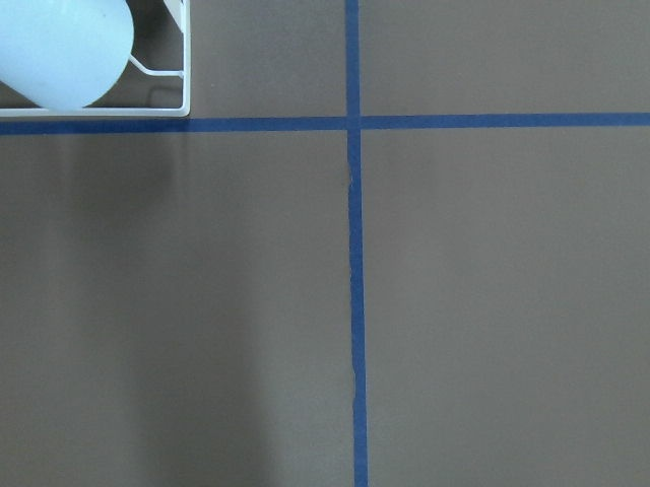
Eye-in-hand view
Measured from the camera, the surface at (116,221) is 33.8 cm away.
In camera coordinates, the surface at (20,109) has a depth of 32.9 cm.
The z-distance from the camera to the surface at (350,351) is 34.4 cm.
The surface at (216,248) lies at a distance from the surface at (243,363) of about 8.6 cm.
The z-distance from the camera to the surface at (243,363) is 34.0 cm.
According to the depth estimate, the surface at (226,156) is 34.1 cm from the camera.
